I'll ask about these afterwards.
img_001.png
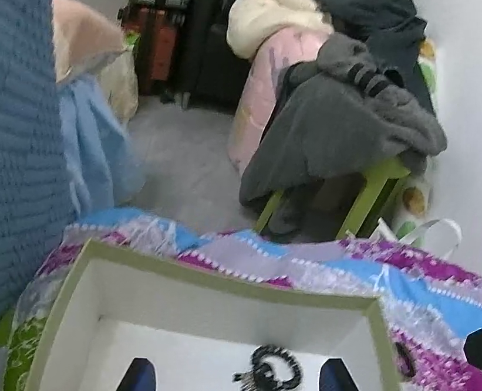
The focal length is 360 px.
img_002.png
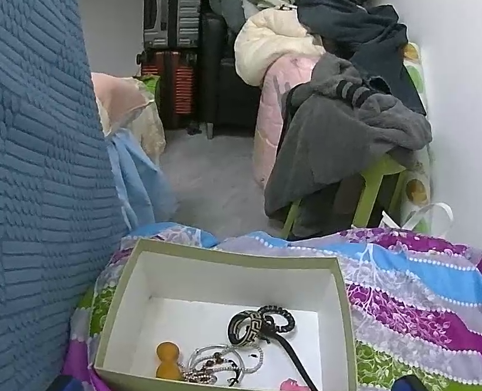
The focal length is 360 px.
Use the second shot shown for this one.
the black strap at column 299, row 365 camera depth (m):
0.369
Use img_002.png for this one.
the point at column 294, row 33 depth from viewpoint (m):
1.206
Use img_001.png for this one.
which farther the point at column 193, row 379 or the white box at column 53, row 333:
point at column 193, row 379
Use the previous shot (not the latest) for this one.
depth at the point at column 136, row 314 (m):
0.308
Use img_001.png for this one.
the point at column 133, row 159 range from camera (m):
0.573
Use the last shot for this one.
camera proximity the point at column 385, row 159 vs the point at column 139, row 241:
point at column 139, row 241
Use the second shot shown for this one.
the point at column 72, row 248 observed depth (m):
0.364
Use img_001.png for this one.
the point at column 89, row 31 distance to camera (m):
0.379
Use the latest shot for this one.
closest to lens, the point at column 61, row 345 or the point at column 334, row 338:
point at column 61, row 345
